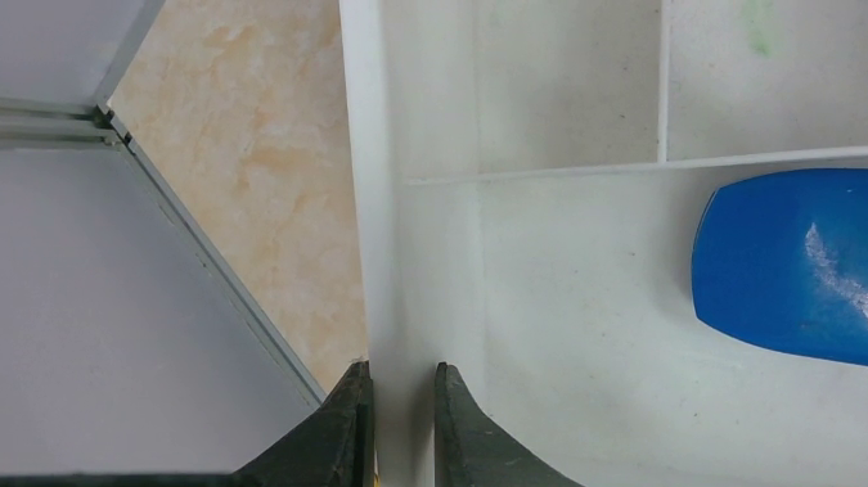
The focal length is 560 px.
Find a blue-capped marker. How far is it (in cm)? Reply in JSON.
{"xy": [815, 249], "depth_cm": 12.1}
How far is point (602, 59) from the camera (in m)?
0.149
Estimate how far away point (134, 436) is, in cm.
40.6
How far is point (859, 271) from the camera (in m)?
0.118
